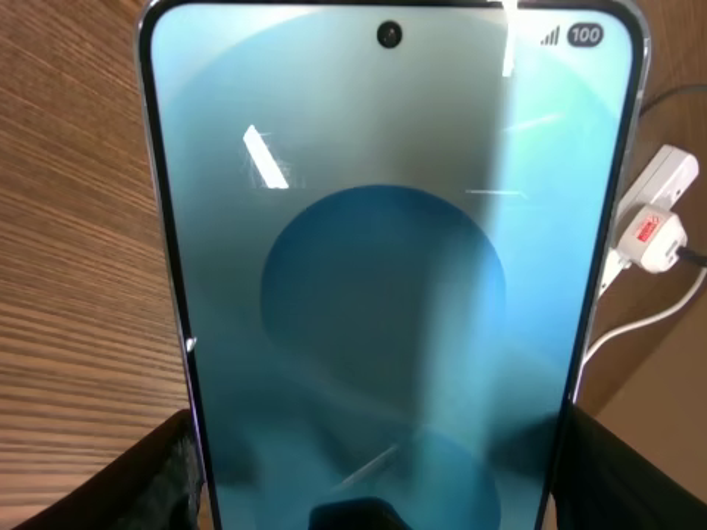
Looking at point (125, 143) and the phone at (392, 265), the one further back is point (125, 143).
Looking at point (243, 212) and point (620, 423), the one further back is point (620, 423).
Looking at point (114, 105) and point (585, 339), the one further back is point (114, 105).
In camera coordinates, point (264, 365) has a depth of 8.4 cm.
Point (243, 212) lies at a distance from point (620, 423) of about 82.8 cm.
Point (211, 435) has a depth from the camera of 8.9 cm.
